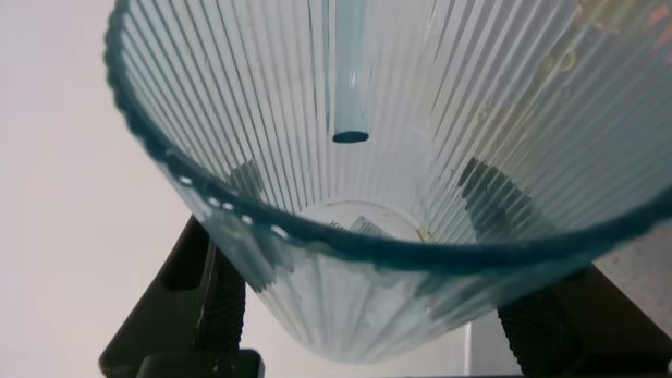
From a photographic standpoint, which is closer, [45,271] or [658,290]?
[658,290]

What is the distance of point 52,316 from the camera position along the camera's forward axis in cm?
41.5

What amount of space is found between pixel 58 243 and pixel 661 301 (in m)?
0.56

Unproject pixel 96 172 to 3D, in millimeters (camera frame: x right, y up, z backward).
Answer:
(-274, 19, -396)

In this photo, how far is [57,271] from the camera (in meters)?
0.41

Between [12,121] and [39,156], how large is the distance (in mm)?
45

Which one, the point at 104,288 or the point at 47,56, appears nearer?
the point at 47,56

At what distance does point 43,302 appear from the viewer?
0.41 metres

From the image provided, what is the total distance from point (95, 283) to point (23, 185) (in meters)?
0.14

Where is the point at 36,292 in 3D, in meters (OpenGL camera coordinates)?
(-0.353, -0.122, -0.408)

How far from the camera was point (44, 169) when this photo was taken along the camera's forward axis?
0.39 meters

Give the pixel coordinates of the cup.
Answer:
(264,102)

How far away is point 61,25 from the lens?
372 mm

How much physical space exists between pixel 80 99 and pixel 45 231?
15.8 cm

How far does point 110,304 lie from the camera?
0.42 meters

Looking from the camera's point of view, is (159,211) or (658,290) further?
(159,211)

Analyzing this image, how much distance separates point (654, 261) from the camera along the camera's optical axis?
22.4 centimetres

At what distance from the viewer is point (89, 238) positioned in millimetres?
405
